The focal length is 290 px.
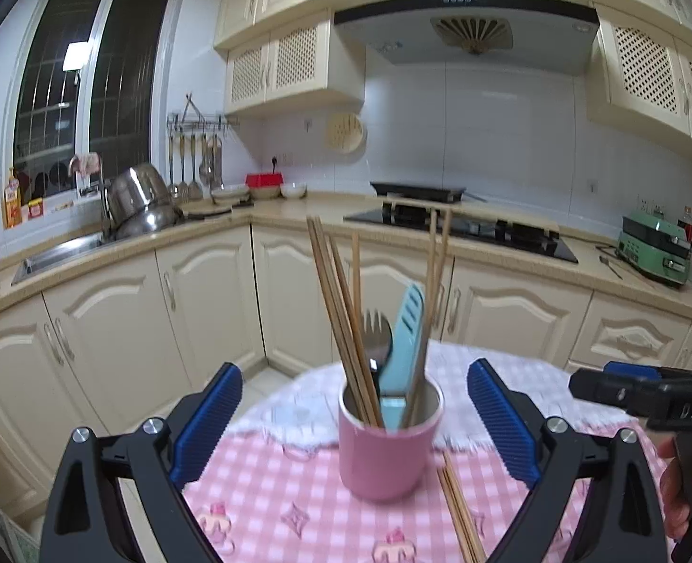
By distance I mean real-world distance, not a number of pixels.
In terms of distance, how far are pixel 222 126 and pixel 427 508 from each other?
186.2cm

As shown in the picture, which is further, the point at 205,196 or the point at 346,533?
the point at 205,196

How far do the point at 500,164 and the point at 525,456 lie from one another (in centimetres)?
130.4

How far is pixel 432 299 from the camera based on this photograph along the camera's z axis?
0.755 feet

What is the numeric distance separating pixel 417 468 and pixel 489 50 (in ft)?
4.28

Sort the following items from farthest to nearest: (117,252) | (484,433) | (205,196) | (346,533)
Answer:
(205,196) → (117,252) → (484,433) → (346,533)

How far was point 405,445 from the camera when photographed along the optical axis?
0.17 metres

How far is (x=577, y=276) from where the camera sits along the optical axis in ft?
1.86

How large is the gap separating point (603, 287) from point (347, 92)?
50.02 inches

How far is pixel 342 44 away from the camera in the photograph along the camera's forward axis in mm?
1022

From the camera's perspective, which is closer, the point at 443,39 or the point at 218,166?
the point at 443,39

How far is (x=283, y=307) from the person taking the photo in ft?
3.94

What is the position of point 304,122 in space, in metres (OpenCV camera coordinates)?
(-0.245, -0.926, 1.512)

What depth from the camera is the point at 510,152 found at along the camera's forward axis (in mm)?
1021

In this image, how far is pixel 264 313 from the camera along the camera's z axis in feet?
4.24

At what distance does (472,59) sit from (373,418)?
1.41 m

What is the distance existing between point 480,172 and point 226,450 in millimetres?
1307

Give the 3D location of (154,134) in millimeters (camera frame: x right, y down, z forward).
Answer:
(-1020, -780, 1159)

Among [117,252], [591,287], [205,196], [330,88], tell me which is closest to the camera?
[591,287]

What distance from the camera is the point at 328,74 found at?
40.18 inches

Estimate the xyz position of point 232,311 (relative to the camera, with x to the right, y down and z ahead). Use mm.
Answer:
(-483, 127, 1175)

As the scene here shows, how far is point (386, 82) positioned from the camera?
3.920 feet

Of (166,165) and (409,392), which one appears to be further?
(166,165)
